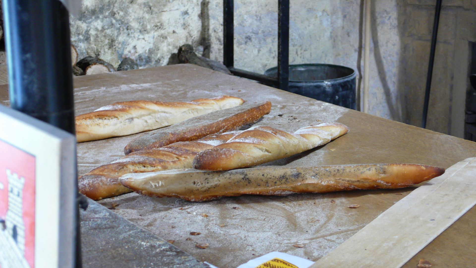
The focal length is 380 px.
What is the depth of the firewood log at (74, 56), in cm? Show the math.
Opposite edges: (71, 44), (72, 65)
Physical size ≈ 17.9 cm
Apparent size = sqrt((72 - 71)^2 + (65 - 44)^2) = 21 px
Distance = focal length * physical size / apparent size = 380 * 17.9 / 21 = 323.9 cm
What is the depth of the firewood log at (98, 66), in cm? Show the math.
Opposite edges: (76, 64), (115, 70)
Physical size ≈ 34.6 cm
Apparent size = sqrt((115 - 76)^2 + (70 - 64)^2) = 39 px
Distance = focal length * physical size / apparent size = 380 * 34.6 / 39 = 337.1 cm
